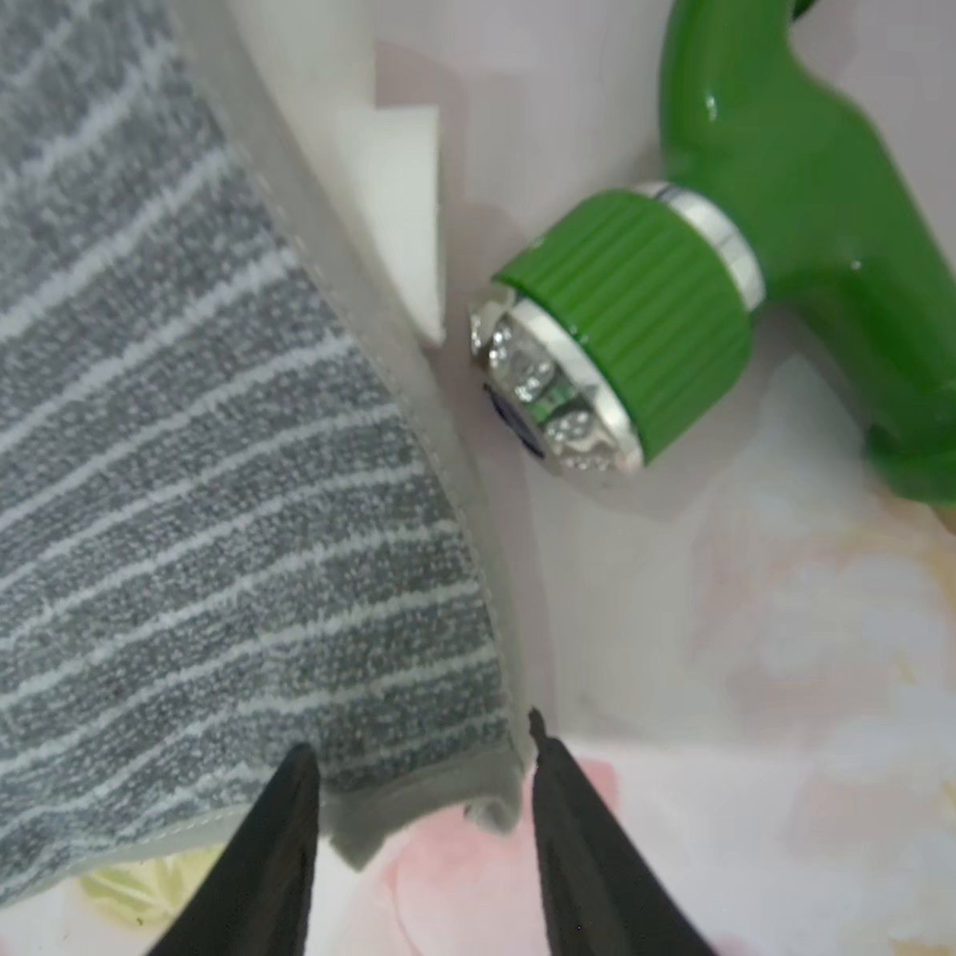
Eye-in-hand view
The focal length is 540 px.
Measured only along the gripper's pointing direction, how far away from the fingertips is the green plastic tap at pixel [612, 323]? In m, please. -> 0.010 m
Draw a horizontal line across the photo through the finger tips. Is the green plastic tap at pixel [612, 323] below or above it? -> above
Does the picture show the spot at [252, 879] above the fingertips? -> no
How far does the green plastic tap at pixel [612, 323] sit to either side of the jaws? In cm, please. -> right 2.5 cm
